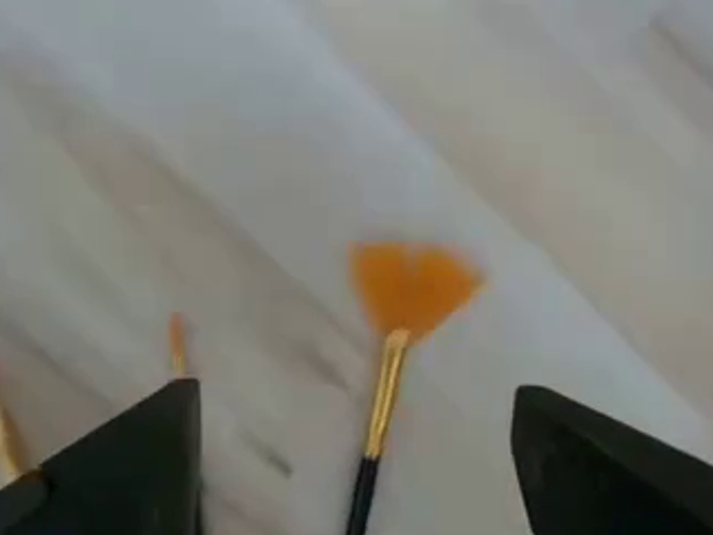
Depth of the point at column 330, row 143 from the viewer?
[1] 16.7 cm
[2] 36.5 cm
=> 1
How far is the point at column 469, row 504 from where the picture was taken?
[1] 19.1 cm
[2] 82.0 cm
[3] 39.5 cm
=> 1
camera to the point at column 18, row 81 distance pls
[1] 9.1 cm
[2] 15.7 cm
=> 2
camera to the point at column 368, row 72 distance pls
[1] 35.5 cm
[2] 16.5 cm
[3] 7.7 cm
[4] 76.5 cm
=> 2
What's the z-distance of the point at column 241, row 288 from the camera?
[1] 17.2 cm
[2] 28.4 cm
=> 1
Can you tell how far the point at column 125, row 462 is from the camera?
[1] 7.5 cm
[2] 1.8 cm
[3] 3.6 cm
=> 1
